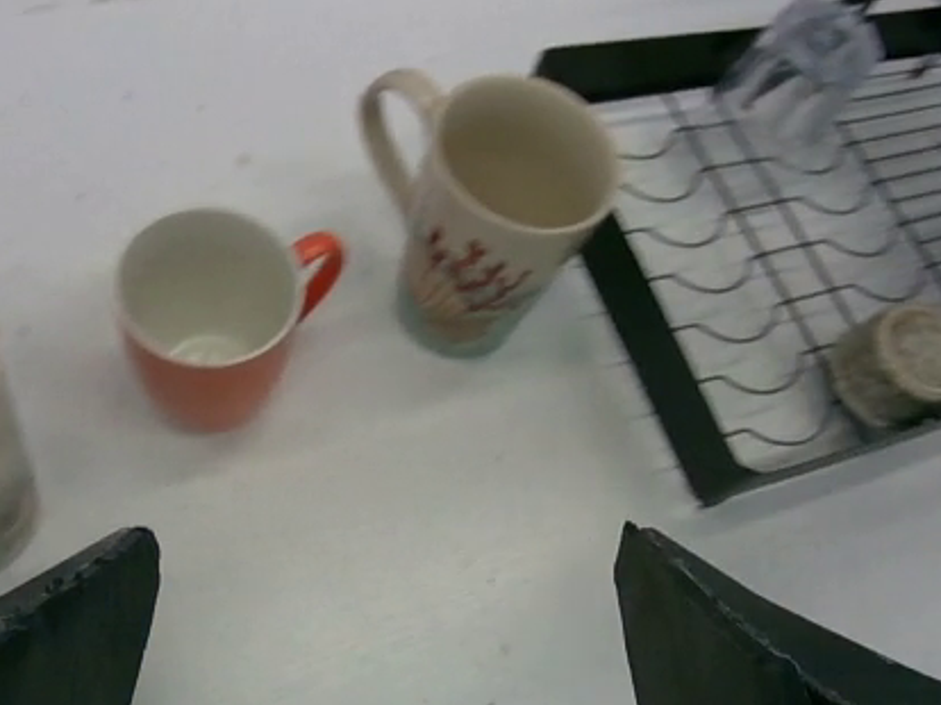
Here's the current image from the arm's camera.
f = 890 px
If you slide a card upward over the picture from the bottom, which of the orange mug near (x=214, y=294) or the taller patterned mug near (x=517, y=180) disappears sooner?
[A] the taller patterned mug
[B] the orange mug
[B] the orange mug
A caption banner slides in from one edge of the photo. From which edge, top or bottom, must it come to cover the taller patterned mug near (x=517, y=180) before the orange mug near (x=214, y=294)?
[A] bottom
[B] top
[B] top
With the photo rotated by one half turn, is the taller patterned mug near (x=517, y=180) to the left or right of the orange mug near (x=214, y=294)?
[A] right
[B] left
[B] left
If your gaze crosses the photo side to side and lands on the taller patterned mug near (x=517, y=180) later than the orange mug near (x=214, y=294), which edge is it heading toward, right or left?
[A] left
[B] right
[B] right
